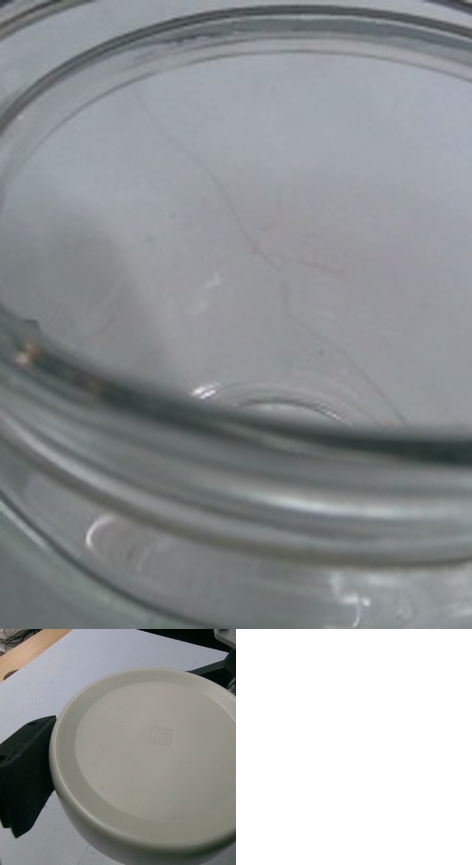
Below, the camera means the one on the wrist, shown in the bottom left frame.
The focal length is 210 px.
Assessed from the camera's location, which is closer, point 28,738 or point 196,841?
point 196,841

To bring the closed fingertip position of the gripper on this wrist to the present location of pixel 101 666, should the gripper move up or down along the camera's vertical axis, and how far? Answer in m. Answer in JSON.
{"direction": "up", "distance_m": 0.151}

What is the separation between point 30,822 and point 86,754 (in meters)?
0.030

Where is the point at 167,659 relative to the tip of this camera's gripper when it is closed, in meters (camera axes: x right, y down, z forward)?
(0.084, -0.172, 0.318)

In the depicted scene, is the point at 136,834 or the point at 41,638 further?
the point at 41,638

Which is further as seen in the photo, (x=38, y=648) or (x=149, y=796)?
(x=38, y=648)

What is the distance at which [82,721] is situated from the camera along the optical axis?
8.5cm

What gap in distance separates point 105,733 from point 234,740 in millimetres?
49

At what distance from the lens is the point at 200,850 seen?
0.058 metres

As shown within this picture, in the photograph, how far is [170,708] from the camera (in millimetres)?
86

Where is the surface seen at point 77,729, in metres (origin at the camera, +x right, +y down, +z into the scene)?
(-0.015, -0.006, 0.083)

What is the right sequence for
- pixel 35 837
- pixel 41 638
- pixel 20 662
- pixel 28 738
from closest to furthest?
pixel 28 738 < pixel 35 837 < pixel 20 662 < pixel 41 638

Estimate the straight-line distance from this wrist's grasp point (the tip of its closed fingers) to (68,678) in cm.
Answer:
34.0

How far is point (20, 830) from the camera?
2.98 inches

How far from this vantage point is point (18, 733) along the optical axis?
0.084m

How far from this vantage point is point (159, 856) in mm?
59

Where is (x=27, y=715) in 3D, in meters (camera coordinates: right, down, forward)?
(-0.141, -0.049, 0.357)

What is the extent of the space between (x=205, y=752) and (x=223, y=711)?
22 millimetres

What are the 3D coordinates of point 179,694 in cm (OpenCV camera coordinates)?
(2.6, -2.3, 8.9)

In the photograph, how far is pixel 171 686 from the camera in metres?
0.091

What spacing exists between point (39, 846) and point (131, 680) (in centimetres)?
22.1

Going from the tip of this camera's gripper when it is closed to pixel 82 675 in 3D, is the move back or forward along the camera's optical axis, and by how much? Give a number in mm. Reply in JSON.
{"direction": "forward", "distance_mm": 301}

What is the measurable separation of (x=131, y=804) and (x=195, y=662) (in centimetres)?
42.8

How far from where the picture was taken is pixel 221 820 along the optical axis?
6.1 centimetres

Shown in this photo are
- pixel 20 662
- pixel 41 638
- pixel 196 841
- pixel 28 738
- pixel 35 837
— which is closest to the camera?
pixel 196 841

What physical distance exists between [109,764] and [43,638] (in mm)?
551

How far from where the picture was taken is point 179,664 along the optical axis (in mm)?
414
